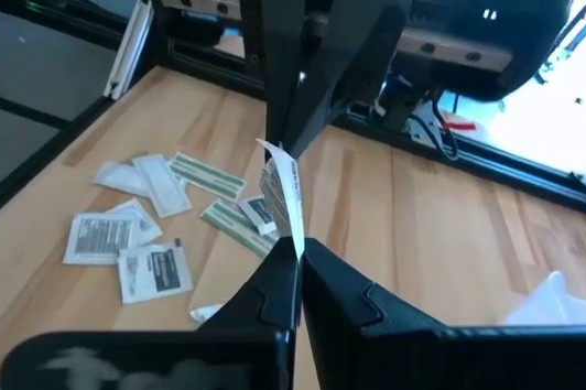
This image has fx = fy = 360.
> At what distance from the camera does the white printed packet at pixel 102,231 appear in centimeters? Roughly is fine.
Looks like 31 cm.
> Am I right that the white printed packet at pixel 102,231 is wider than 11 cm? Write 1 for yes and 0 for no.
0
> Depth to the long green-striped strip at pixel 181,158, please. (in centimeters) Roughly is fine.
41 cm or so.
